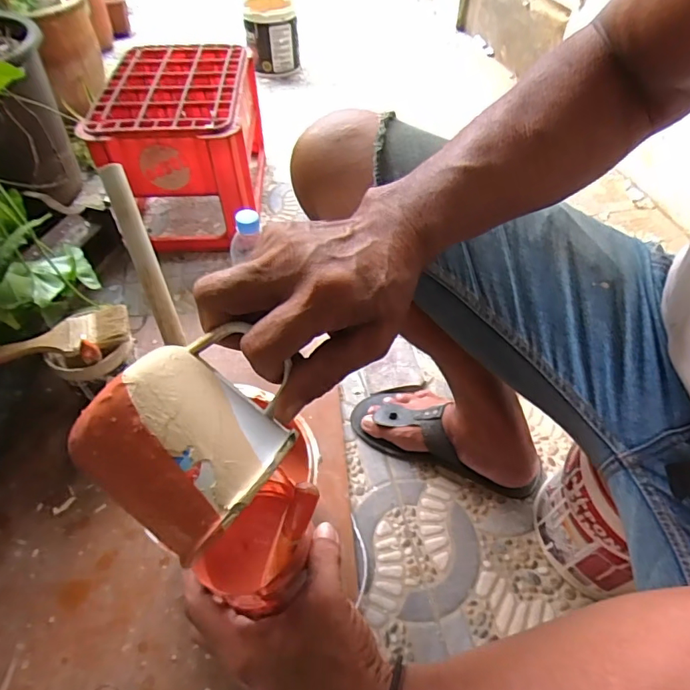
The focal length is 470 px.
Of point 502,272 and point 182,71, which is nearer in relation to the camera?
point 502,272

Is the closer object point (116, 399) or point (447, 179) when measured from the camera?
point (116, 399)

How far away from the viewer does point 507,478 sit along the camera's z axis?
0.62 metres

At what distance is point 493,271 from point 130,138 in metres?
0.68

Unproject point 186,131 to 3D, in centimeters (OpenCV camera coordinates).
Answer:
(-27.2, -36.7, 80.8)

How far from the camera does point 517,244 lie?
1.387 feet

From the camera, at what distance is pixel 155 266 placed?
1.569 ft

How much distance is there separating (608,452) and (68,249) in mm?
817

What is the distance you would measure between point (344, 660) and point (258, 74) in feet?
5.35

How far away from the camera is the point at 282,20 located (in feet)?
4.75

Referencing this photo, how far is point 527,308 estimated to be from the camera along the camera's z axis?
419mm

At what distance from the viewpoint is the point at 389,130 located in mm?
447

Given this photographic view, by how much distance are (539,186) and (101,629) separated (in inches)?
25.62

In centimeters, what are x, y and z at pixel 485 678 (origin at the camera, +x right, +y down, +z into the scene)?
(7.7, 18.2, 25.7)

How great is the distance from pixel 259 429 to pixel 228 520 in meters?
0.05

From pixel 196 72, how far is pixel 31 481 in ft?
2.64

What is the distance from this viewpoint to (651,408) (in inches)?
14.56

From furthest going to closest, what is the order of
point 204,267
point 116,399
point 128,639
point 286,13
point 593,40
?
point 286,13
point 204,267
point 128,639
point 593,40
point 116,399

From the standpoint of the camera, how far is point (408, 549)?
0.62 metres

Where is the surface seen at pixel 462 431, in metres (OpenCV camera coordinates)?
(0.153, 0.113, 0.613)

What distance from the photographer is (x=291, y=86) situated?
59.43 inches

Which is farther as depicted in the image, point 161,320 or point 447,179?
point 161,320

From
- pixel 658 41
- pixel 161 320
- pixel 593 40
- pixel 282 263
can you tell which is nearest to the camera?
pixel 282 263
